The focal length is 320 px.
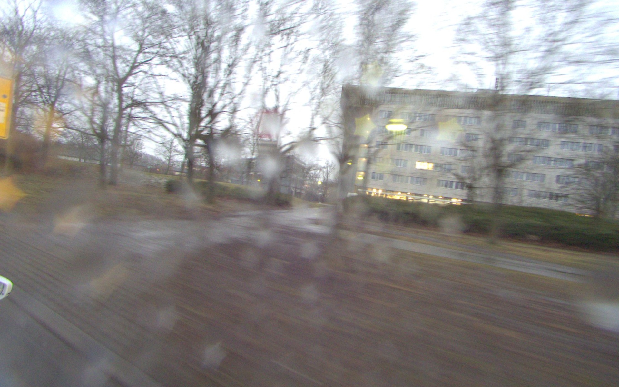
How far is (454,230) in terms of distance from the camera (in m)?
20.6

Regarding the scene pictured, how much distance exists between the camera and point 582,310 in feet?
17.2

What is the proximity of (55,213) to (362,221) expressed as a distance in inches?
605

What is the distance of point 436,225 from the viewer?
21.3m

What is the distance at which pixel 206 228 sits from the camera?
9734 millimetres

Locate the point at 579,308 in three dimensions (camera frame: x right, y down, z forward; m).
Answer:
(4.53, 1.73, 5.37)

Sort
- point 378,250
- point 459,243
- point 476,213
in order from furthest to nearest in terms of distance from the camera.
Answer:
point 476,213 > point 459,243 > point 378,250

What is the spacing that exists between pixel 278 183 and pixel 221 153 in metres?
1.23

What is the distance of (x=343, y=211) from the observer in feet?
20.1

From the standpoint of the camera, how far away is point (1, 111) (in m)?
15.8

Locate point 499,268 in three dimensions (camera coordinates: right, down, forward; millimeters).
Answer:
(4829, 1627, 8152)

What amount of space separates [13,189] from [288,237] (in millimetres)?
12615

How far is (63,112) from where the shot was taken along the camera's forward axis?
16890mm

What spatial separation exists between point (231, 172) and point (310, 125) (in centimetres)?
178

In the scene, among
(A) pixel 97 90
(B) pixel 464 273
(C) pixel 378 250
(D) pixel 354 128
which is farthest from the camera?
(A) pixel 97 90

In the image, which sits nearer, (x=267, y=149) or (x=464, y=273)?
(x=267, y=149)

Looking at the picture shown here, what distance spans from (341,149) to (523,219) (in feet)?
63.7

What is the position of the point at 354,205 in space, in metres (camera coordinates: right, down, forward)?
(2.97, 0.24, 21.90)

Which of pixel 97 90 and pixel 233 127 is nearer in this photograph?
pixel 233 127

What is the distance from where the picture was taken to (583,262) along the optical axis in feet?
40.1

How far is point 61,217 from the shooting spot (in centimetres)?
902

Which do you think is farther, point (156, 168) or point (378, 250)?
point (156, 168)

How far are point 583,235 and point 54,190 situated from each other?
28.9 m
